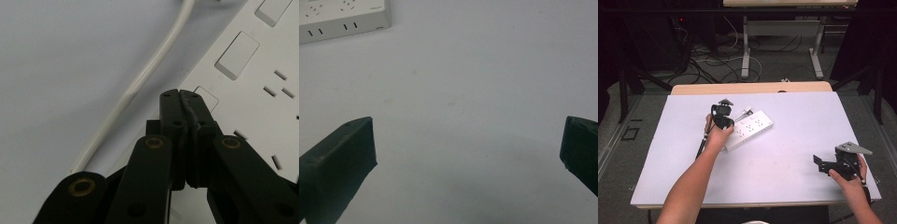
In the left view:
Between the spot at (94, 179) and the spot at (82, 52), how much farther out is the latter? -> 84 mm
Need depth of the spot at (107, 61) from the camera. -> 146 mm
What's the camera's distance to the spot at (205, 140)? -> 77 mm
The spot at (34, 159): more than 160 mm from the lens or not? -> no
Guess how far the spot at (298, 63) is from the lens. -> 124 mm
